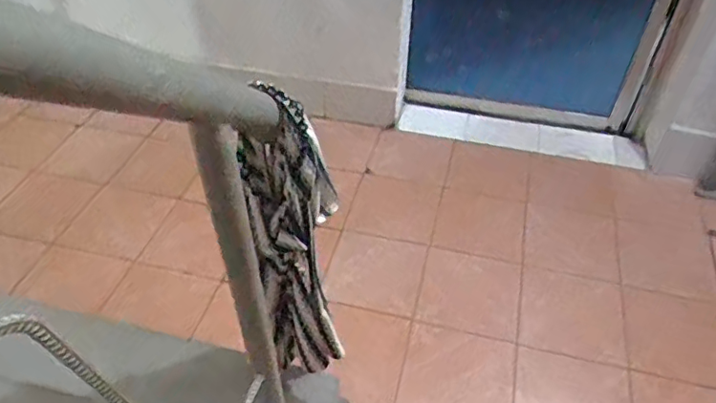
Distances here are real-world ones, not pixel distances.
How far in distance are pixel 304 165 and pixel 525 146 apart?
1635 millimetres

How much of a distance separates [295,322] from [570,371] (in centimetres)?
79.7

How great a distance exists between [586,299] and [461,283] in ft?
1.13

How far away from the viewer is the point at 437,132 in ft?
7.18

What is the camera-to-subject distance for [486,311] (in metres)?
1.54

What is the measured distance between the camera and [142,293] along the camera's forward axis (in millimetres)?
1727

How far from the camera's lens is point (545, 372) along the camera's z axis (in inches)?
58.00

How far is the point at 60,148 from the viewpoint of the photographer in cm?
178.6

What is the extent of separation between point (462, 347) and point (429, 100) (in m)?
1.06

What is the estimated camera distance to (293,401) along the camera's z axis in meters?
1.18

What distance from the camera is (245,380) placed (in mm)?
1300

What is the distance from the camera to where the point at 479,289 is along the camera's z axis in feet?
5.17

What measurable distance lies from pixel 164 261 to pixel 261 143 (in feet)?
3.19

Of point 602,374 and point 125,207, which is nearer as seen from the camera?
point 602,374

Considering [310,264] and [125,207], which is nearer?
[310,264]

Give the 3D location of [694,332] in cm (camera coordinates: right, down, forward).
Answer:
(88.0, 34.4, 146.4)

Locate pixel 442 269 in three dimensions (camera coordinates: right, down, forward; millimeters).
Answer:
(249, 202, 1656)

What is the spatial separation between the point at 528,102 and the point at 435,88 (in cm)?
34.3

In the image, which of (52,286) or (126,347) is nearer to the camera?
(126,347)

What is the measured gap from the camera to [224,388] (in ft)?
4.26

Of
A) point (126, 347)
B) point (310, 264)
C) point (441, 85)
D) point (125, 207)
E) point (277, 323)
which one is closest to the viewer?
point (310, 264)

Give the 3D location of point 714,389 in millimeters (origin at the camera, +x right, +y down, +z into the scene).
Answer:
(903, 476, 1416)

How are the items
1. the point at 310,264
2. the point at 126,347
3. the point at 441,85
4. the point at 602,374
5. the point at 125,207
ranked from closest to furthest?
the point at 310,264 → the point at 126,347 → the point at 602,374 → the point at 125,207 → the point at 441,85
